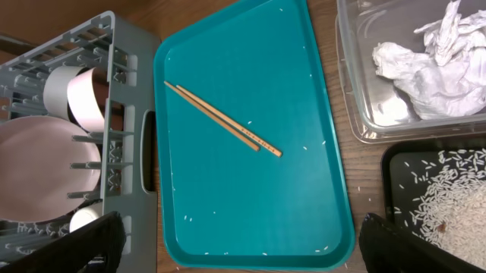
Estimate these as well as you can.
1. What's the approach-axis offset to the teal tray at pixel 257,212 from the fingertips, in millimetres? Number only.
209
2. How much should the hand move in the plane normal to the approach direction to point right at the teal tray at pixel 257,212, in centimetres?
2.3 to the right; 18.1 down
